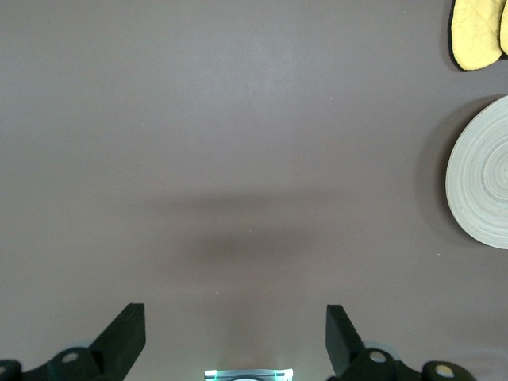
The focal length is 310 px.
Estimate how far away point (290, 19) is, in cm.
52.0
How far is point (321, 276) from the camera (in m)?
0.628
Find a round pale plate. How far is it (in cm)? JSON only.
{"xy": [477, 172], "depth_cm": 57.3}
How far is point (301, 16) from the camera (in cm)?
51.9
